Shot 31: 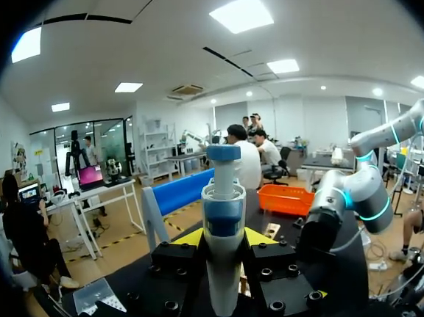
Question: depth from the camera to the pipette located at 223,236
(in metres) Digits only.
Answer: 0.08

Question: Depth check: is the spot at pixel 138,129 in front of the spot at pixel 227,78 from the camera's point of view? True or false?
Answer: False.

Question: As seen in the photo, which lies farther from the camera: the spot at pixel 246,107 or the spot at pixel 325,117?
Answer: spot at pixel 246,107

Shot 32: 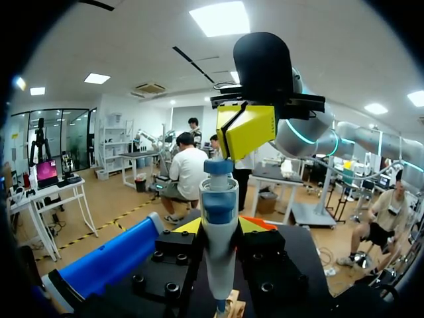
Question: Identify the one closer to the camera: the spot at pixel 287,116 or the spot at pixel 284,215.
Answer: spot at pixel 287,116

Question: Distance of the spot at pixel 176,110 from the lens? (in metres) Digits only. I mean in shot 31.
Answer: 5.47

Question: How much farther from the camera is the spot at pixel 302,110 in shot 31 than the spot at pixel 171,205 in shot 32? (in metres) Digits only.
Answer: 2.57

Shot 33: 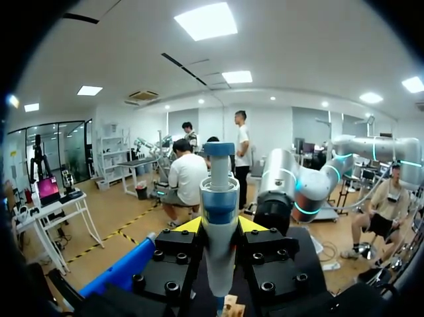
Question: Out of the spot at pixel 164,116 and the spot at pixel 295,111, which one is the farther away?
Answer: spot at pixel 164,116

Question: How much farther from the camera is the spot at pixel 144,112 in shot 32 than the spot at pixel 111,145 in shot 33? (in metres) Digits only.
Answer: 1.12

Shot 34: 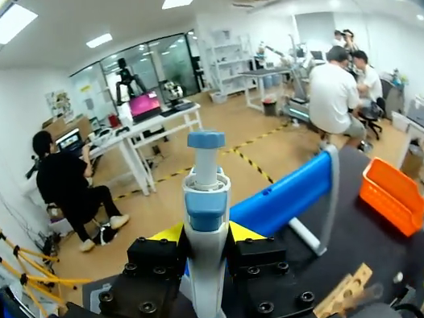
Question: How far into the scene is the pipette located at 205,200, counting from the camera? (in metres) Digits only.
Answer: 0.08

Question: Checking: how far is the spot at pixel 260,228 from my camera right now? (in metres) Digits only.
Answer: 0.20

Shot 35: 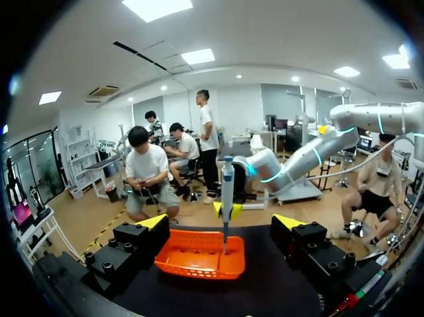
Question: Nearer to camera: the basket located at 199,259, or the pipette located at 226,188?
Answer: pipette

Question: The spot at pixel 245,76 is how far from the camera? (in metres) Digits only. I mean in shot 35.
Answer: 3.50

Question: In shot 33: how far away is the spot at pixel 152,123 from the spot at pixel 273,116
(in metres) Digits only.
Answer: 5.01

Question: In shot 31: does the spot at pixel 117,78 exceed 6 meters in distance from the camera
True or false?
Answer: False.

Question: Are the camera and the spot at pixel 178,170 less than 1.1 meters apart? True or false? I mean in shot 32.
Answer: False.

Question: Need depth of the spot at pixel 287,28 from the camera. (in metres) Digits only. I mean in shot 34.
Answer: 4.08

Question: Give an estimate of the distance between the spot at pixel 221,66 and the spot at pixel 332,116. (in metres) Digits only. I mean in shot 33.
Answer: 4.86

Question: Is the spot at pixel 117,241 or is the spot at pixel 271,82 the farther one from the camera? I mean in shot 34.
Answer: spot at pixel 271,82

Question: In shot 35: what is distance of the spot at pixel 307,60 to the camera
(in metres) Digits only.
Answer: 2.02

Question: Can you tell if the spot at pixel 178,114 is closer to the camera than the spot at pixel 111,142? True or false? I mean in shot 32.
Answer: False.

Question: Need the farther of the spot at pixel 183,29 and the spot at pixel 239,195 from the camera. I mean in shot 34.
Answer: spot at pixel 183,29

